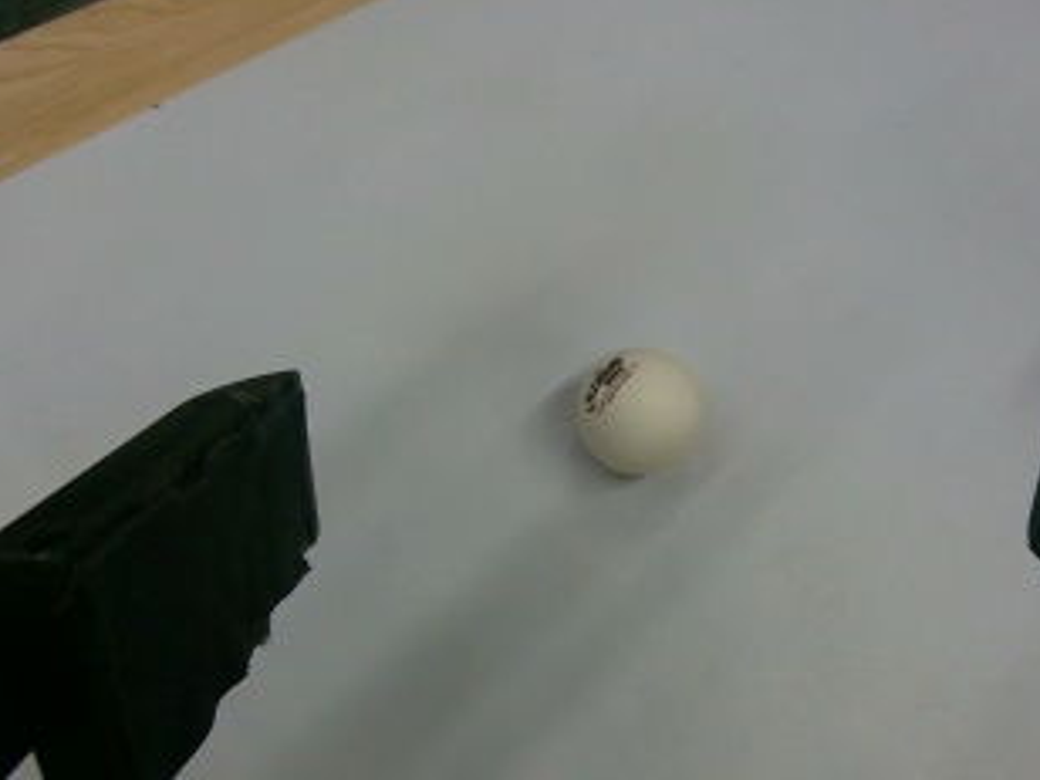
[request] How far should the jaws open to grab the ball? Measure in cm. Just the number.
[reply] 3.9
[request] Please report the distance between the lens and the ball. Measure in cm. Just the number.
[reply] 21.6
